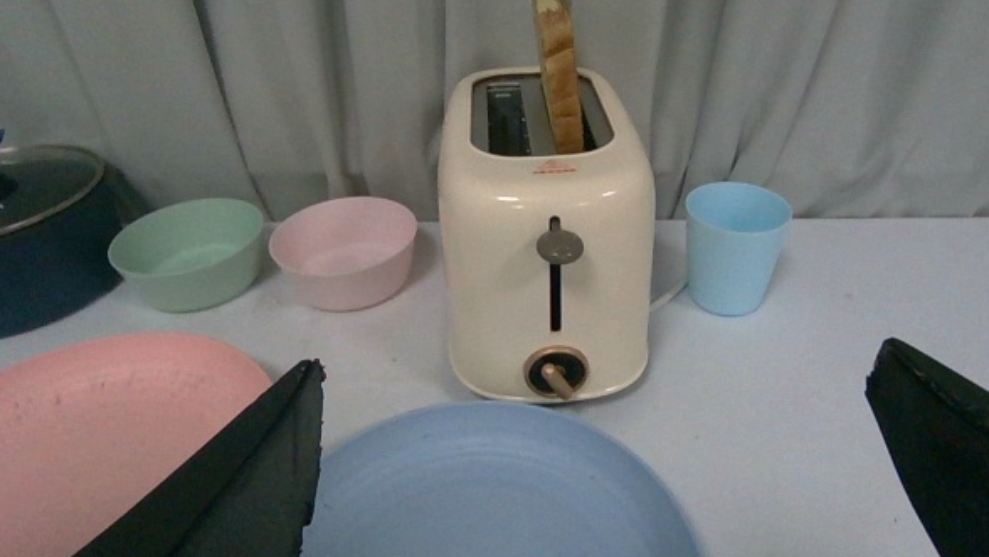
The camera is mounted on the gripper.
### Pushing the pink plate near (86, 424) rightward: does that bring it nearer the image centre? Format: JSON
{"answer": "yes"}

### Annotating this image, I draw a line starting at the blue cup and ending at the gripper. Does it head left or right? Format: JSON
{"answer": "left"}

